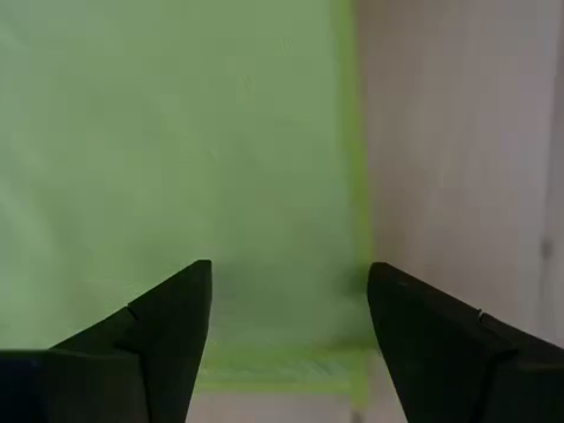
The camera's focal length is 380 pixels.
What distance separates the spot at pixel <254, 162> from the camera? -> 12.0 cm
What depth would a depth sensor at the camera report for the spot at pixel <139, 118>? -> 12.3 cm
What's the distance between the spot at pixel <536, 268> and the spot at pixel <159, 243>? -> 11.5 cm
